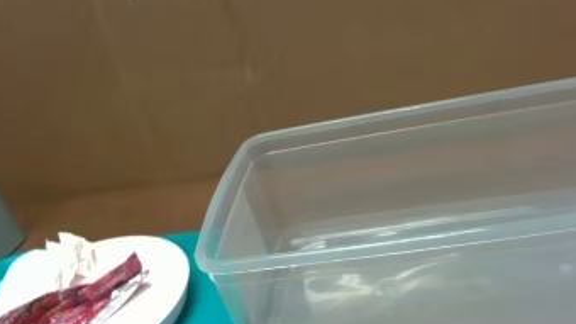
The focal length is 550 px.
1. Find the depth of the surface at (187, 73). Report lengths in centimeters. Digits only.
62
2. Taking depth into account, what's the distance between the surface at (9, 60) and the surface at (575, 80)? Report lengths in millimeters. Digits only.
590
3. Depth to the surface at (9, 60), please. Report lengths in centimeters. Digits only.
64
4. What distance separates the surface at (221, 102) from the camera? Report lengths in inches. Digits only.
25
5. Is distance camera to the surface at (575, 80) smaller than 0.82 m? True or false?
true
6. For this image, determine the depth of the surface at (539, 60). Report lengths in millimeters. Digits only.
562
